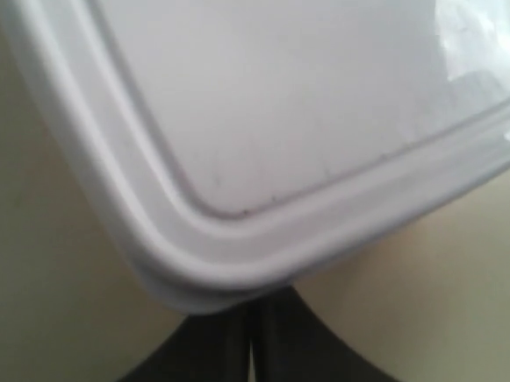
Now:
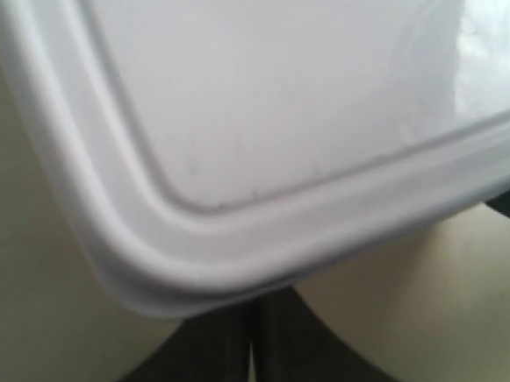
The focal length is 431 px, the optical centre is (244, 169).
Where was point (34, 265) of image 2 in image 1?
[25, 177]
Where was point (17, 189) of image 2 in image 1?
[5, 106]
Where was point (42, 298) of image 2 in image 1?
[35, 207]
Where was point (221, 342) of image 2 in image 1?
on the gripper
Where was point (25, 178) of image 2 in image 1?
[12, 95]
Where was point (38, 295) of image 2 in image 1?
[30, 205]
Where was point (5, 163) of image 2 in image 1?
out of view
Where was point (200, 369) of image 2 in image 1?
on the gripper
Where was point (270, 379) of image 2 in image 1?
on the gripper
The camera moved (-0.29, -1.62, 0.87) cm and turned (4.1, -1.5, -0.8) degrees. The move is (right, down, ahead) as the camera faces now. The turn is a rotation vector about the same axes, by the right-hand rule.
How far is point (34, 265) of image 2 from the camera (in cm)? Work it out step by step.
Match in image 1: (25, 177)
Lens distortion: small
Without the rotation = (25, 177) rotated by (-4.1, 1.5, 0.8) degrees = (38, 205)
Disparity in y = 205 - 265 = -60 px
Pixels from centre = 205 - 169 = 36 px
Depth = (focal length · move down - pixels from centre · move ahead) / disparity = (431 · (-1.62) - 36 · 0.87) / (-60) = (-698.22 - 31.32) / (-60) = -729.54 / (-60) = 12.2 cm
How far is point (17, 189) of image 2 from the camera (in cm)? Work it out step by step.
Match in image 1: (5, 106)
Lens distortion: small
Without the rotation = (5, 106) rotated by (-4.1, 1.5, 0.8) degrees = (22, 135)
Disparity in y = 135 - 189 = -54 px
Pixels from centre = 135 - 169 = -34 px
Depth = (focal length · move down - pixels from centre · move ahead) / disparity = (431 · (-1.62) - (-34) · 0.87) / (-54) = (-698.22 - (-29.58)) / (-54) = -668.64 / (-54) = 12.4 cm
